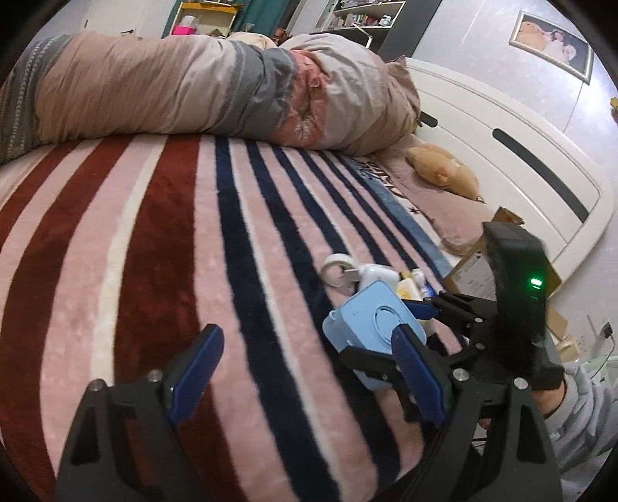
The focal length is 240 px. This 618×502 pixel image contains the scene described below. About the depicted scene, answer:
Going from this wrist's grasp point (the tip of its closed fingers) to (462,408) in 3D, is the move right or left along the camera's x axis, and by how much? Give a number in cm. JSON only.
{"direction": "right", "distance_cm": 4.9}

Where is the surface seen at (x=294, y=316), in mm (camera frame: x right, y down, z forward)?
(-13, 52, 219)

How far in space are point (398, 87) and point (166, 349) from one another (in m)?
0.809

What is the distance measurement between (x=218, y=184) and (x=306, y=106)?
34.1 cm

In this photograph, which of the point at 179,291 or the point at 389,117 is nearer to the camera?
the point at 179,291

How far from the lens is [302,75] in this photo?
422 mm

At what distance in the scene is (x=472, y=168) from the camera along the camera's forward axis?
765 mm

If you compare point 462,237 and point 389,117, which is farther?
point 389,117

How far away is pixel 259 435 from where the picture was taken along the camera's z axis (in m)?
0.132

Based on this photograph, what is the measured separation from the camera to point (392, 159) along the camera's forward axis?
0.700 meters

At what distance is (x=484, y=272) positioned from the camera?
299 mm

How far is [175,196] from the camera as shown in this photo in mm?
272

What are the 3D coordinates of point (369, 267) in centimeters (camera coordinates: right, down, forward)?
(7.3, 0.7, 27.6)

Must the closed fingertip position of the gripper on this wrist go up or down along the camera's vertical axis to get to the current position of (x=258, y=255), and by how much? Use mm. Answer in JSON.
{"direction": "up", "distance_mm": 42}

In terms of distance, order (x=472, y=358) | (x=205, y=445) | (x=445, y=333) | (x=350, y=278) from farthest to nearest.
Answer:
1. (x=445, y=333)
2. (x=350, y=278)
3. (x=472, y=358)
4. (x=205, y=445)

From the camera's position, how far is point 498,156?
65.6cm

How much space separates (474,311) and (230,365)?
9.05 inches

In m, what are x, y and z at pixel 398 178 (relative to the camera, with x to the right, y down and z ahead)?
(0.277, -0.256, 0.658)

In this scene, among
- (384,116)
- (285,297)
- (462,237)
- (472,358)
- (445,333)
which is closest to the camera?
(472,358)

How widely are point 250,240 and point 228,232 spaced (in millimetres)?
28

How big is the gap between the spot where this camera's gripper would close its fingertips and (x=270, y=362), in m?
0.073

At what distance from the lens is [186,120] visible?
371 millimetres

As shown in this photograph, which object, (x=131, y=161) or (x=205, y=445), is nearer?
(x=205, y=445)

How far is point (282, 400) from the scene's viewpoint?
158mm

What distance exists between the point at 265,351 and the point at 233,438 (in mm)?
78

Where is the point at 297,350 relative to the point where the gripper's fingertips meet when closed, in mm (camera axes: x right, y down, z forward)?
(-9, 42, 64)

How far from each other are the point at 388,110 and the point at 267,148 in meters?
0.366
